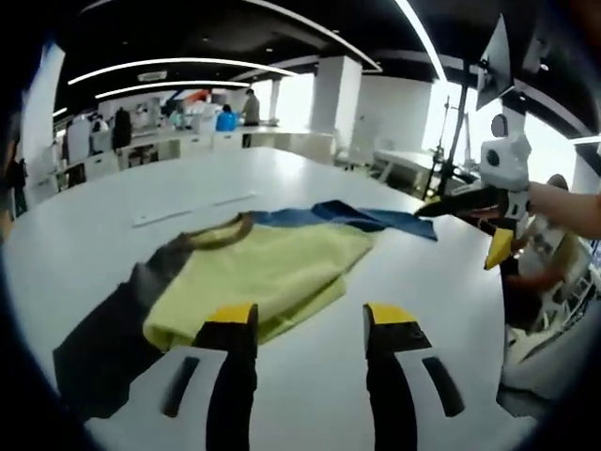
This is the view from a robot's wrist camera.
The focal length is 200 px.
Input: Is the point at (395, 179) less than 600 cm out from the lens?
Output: Yep.
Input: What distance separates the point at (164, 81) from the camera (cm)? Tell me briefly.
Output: Close to 359.2 cm.
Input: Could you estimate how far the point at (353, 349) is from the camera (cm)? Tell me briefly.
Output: Its depth is about 15.5 cm.
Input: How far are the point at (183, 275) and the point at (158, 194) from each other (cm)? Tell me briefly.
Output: 32.0 cm
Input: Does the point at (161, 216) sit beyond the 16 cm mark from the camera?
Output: Yep.
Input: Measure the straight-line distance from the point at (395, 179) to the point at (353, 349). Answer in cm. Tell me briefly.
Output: roughly 252.4 cm
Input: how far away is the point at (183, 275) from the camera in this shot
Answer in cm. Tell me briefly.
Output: Estimated at 20.2 cm.
